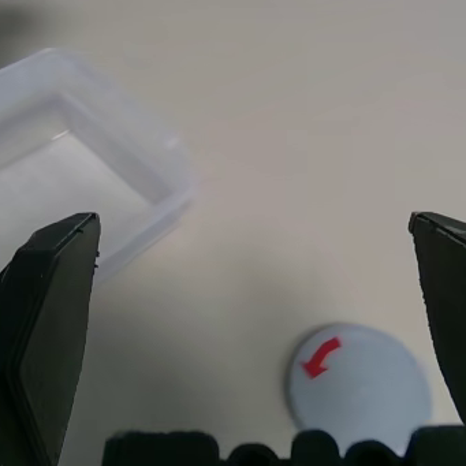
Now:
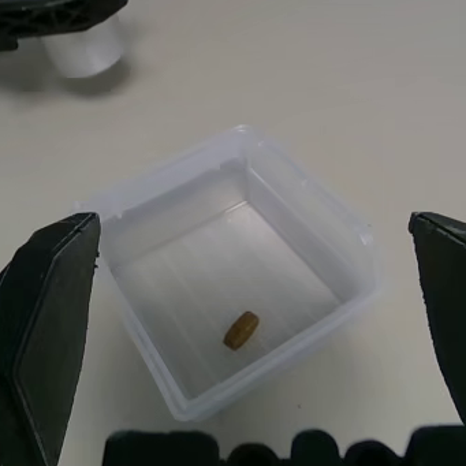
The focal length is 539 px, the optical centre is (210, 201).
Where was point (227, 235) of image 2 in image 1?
[47, 165]
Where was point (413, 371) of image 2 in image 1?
[226, 260]
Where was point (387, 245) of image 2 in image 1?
[203, 155]
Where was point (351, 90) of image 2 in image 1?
[170, 21]
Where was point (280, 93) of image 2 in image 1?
[100, 28]
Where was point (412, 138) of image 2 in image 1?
[226, 59]
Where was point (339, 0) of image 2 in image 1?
out of view
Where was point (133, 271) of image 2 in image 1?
out of view
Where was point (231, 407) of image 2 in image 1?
hidden
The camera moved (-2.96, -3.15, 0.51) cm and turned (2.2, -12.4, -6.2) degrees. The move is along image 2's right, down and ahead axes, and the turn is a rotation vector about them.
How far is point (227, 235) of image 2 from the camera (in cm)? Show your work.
Same point in image 1: (47, 165)
Lens distortion: small
Corrected for the turn = (47, 165) rotated by (-2.2, 12.4, 6.2) degrees = (172, 176)
Disparity in y = 176 - 235 = -59 px
Pixels from centre = 176 - 201 = -25 px
Depth = (focal length * move down - pixels from centre * move ahead) / disparity = (539 * (-3.15) - (-25) * 0.51) / (-59) = (-1697.85 - (-12.75)) / (-59) = -1685.1 / (-59) = 28.6 cm
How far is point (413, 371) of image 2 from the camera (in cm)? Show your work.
Same point in image 1: (226, 260)
Lens distortion: small
Corrected for the turn = (226, 260) rotated by (-2.2, 12.4, 6.2) degrees = (338, 291)
Disparity in y = 291 - 371 = -80 px
Pixels from centre = 291 - 201 = 90 px
Depth = (focal length * move down - pixels from centre * move ahead) / disparity = (539 * (-3.15) - 90 * 0.51) / (-80) = (-1697.85 - 45.9) / (-80) = -1743.75 / (-80) = 21.8 cm
